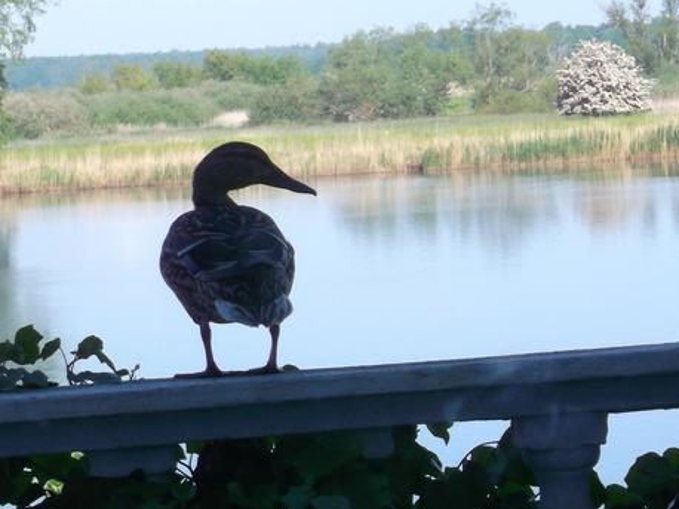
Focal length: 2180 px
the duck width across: 20 centimetres
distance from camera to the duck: 333 centimetres
